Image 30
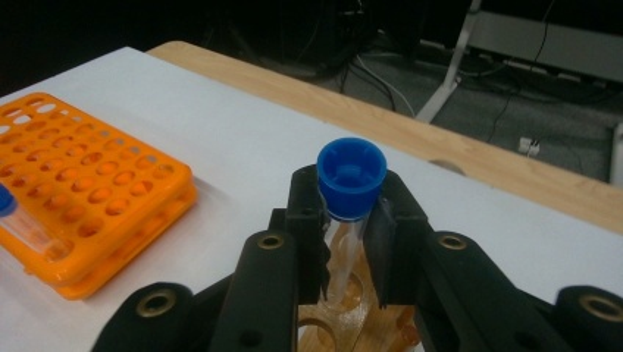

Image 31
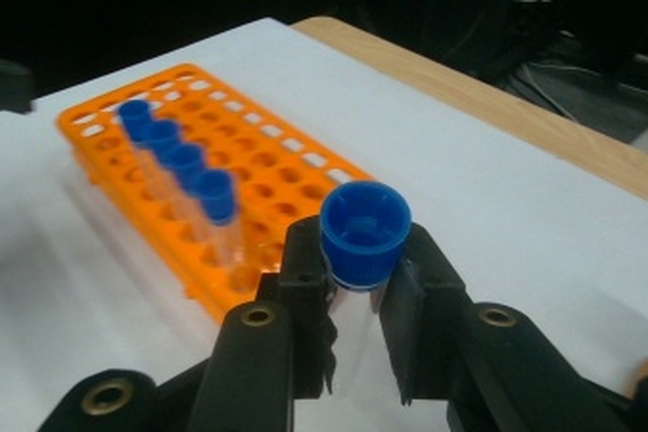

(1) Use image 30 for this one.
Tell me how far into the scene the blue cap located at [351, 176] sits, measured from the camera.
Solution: 0.088 metres.
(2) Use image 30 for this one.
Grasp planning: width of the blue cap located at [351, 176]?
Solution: 0.017 metres.
